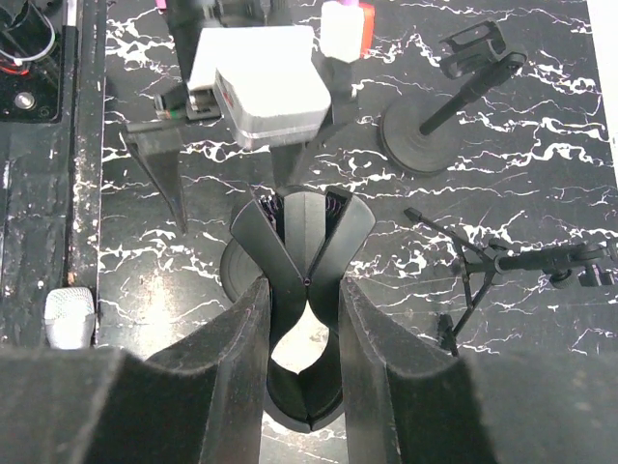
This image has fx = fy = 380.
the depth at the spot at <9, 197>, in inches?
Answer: about 16.7 in
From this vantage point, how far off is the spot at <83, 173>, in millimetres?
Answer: about 444 mm
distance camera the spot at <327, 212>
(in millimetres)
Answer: about 146 mm
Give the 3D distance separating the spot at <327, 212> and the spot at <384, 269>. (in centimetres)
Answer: about 34.6 cm
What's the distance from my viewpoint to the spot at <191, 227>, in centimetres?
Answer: about 44.9 cm
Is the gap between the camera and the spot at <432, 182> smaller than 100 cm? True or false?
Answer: true
